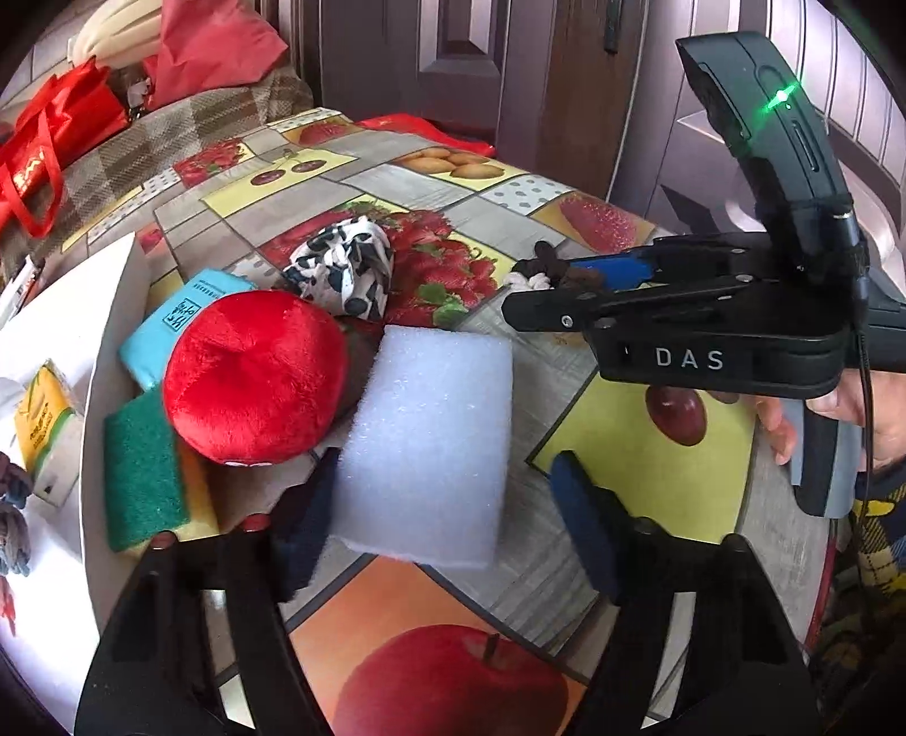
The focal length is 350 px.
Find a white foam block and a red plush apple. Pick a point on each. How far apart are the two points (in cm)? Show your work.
White foam block: at (425, 442), depth: about 11.1 cm
Red plush apple: at (255, 374), depth: about 9.6 cm
Difference in the image plane: about 5.6 cm
Depth difference = 11.1 - 9.6 = 1.5 cm
Total distance = sqrt(difference in the image plane^2 + depth difference^2) = sqrt(5.6^2 + 1.5^2) = 5.8 cm
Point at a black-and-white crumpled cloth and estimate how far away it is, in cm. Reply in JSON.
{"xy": [346, 266], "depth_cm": 14.6}
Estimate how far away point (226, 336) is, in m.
0.10
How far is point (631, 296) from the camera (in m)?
0.11
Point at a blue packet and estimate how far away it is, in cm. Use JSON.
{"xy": [170, 317], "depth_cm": 13.1}
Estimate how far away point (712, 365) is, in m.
0.08
